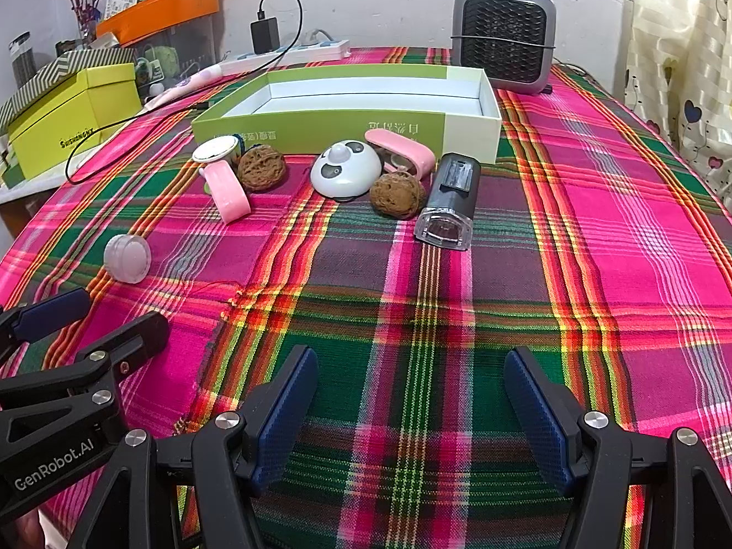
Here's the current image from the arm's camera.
For the longest reach from an image edge to the grey heater, should the arm enter from the right or left edge?
left
Would moving the white panda-shaped gadget rightward in the camera view bring it horizontally closer to the grey heater?
yes
Considering only the white panda-shaped gadget and the grey heater, is the grey heater in the background or the foreground?
the background
